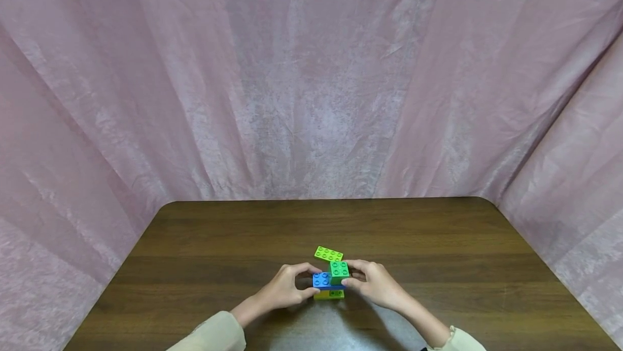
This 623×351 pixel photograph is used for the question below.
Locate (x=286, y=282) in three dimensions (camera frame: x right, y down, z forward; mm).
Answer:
(-44, 212, 438)

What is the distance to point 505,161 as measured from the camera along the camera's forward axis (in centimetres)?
64.5

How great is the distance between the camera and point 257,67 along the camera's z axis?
1.547 ft

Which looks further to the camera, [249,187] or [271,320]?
[249,187]

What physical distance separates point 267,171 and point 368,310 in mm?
434

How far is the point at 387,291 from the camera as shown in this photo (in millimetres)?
380

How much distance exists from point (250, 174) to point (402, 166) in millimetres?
420

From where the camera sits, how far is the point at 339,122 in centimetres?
55.9

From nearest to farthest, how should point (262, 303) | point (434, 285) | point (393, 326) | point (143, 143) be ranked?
point (262, 303)
point (393, 326)
point (434, 285)
point (143, 143)

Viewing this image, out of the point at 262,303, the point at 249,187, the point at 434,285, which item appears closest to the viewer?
the point at 262,303

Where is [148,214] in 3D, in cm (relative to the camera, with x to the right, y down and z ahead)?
(-47.4, 12.6, 70.7)

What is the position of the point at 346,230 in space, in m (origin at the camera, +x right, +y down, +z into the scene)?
(0.095, 0.166, 0.665)

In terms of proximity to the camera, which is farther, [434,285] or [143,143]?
[143,143]

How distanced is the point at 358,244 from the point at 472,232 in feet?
1.016

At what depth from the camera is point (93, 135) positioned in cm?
52.0

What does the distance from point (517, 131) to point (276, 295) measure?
0.619m

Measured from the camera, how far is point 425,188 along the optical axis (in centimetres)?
73.5

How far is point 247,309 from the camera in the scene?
40.5cm

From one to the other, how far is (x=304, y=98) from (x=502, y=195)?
0.626m

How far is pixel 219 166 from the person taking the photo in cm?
66.8

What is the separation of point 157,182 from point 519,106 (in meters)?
0.898

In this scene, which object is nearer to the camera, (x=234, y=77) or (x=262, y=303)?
(x=262, y=303)

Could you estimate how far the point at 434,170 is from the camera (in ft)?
2.223
